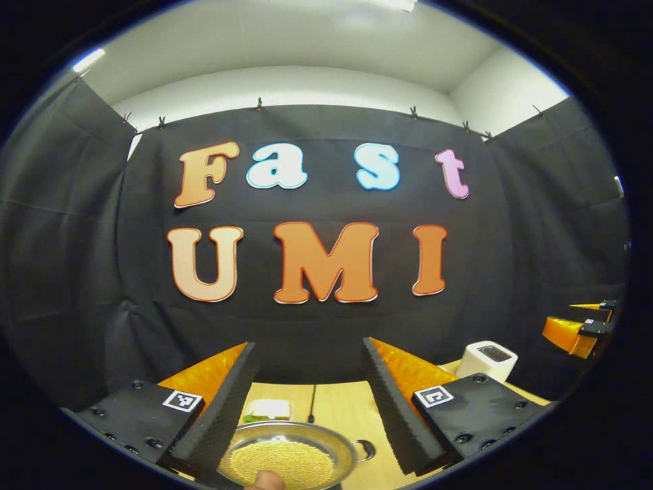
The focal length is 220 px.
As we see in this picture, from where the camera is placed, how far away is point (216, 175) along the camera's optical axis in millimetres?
757

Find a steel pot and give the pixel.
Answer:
(282, 459)

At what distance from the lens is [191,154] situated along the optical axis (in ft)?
2.45

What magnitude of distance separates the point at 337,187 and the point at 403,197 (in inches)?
10.04

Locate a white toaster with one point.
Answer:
(486, 359)

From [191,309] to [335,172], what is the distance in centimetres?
82.3

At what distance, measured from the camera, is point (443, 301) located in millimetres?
751

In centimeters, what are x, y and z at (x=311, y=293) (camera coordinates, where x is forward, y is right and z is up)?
(73.0, -4.8, -19.0)

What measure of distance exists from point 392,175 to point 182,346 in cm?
118.2

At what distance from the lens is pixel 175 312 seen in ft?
2.22

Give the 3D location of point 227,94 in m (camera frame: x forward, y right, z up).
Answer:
(0.834, -0.510, 0.950)

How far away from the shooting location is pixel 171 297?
69.8 centimetres

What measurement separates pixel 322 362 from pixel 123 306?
3.025 feet

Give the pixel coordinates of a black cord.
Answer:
(311, 403)

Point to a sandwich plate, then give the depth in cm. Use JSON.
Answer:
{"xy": [269, 408], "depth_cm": 47.3}

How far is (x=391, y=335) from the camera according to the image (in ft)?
2.33

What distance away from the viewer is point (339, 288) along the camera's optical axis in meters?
0.72

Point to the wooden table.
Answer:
(337, 412)

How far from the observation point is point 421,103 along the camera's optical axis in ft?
3.29
